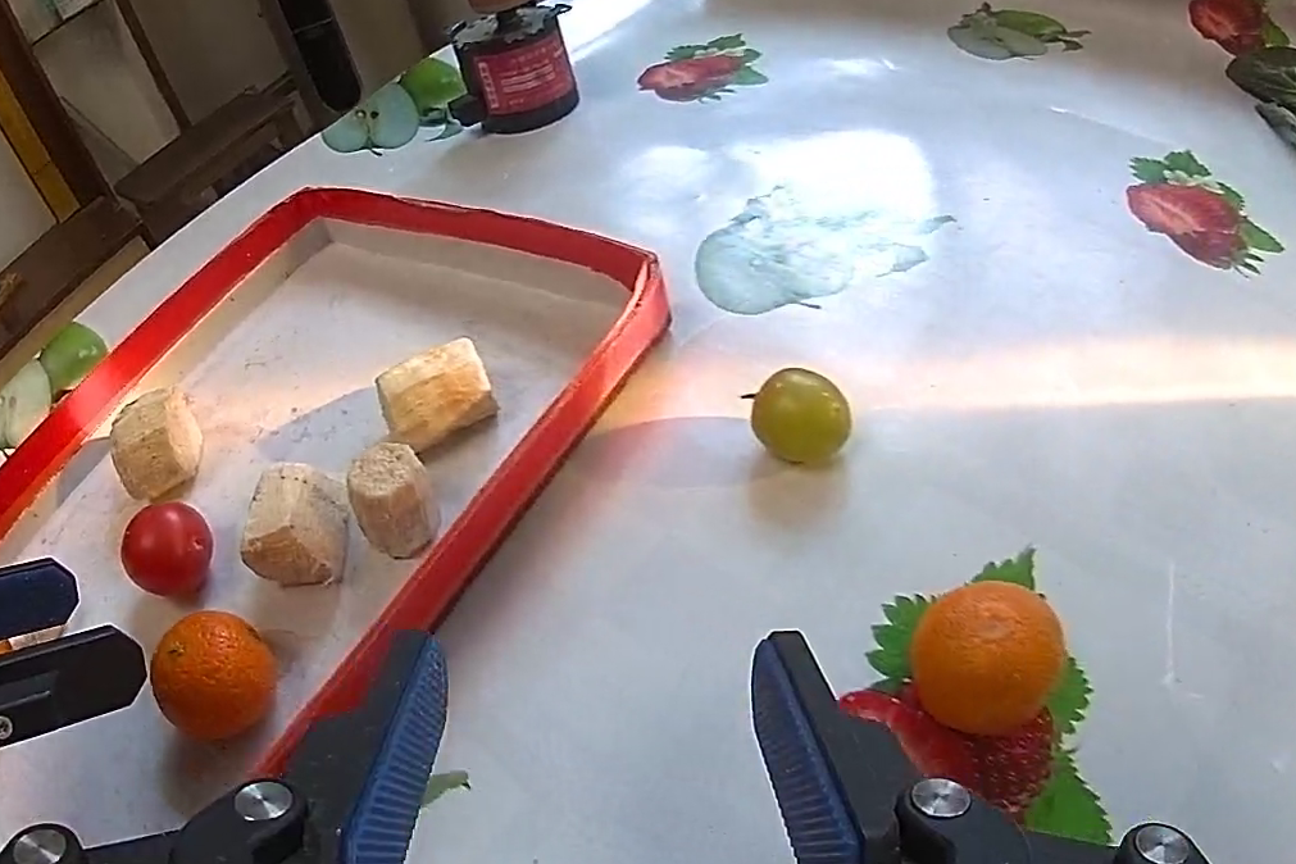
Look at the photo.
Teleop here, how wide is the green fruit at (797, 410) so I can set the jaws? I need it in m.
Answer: 0.028 m
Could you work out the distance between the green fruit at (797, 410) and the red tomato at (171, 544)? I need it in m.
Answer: 0.192 m
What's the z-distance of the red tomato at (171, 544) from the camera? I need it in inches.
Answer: 8.7 in
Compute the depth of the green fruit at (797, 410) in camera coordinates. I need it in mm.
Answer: 209 mm
